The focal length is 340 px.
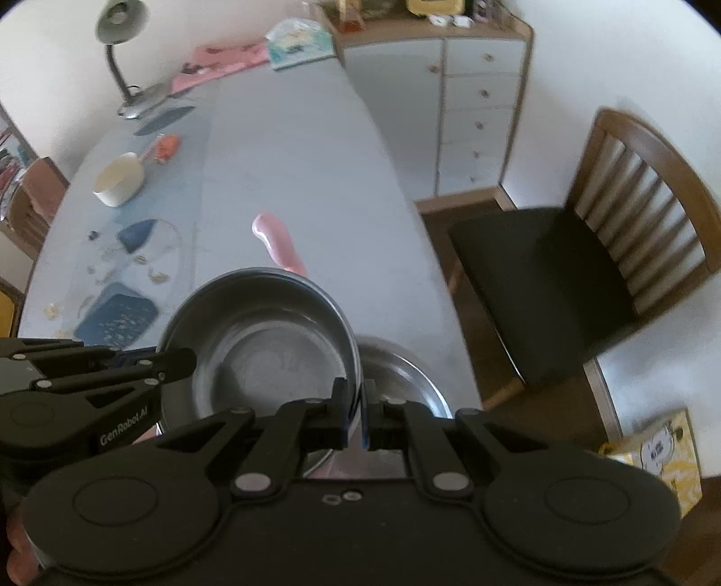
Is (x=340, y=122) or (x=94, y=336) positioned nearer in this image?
(x=94, y=336)

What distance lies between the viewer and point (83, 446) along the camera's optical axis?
70 mm

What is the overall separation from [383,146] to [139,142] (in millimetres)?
612

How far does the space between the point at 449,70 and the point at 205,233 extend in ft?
2.729

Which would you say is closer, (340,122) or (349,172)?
(349,172)

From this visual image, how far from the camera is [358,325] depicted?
35.0 cm

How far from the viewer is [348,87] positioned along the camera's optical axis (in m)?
0.581

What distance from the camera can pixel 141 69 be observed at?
29.88 inches

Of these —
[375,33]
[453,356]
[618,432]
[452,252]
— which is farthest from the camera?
[452,252]

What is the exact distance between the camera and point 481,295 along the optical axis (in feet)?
2.234

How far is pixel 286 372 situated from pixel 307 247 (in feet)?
0.824

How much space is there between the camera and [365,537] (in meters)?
0.043

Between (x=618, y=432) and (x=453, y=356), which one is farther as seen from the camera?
(x=618, y=432)

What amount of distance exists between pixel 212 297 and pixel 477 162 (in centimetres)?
123.1

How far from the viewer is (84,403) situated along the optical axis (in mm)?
88

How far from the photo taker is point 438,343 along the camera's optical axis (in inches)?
13.00

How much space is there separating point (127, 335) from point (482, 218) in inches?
30.65

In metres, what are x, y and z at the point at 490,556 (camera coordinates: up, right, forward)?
(-0.037, 0.020, 0.037)

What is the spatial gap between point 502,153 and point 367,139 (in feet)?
2.917

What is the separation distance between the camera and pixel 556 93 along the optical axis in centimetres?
70.8

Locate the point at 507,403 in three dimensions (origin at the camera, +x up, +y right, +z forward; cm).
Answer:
(-30.7, 48.8, 96.1)

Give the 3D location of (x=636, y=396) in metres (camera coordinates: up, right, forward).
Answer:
(-0.267, 0.844, 0.712)

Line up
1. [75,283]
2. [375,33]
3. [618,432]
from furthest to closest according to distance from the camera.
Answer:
[618,432]
[375,33]
[75,283]
